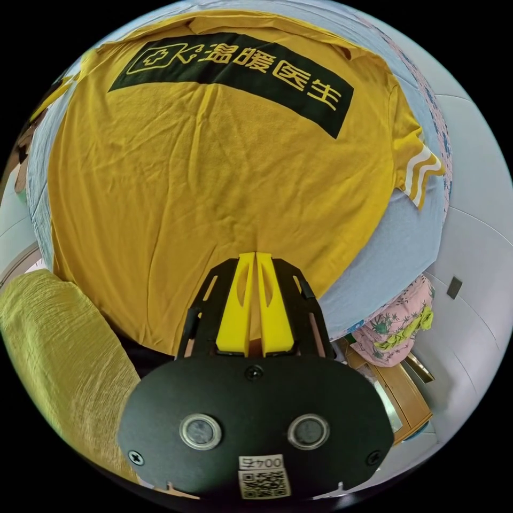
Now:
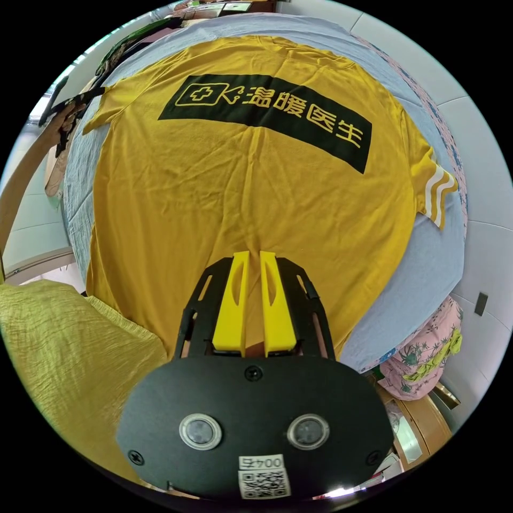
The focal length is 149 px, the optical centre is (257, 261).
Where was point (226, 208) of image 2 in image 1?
[172, 178]
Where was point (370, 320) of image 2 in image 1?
[335, 293]
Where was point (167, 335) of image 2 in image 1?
[134, 318]
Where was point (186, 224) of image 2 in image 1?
[132, 199]
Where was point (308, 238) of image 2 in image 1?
[264, 208]
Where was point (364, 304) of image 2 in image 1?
[328, 279]
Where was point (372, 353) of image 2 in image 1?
[338, 324]
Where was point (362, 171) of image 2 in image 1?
[334, 136]
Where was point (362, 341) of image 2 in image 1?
[328, 313]
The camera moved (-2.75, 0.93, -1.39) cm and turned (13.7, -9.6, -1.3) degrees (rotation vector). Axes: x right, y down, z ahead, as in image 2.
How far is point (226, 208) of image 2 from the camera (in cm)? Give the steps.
In image 1: (172, 178)
Lens distortion: too large to triangulate
Depth by eye ≈ 17.6 cm
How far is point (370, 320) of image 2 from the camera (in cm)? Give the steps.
In image 1: (335, 293)
Lens distortion: too large to triangulate
Depth by eye ≈ 22.4 cm
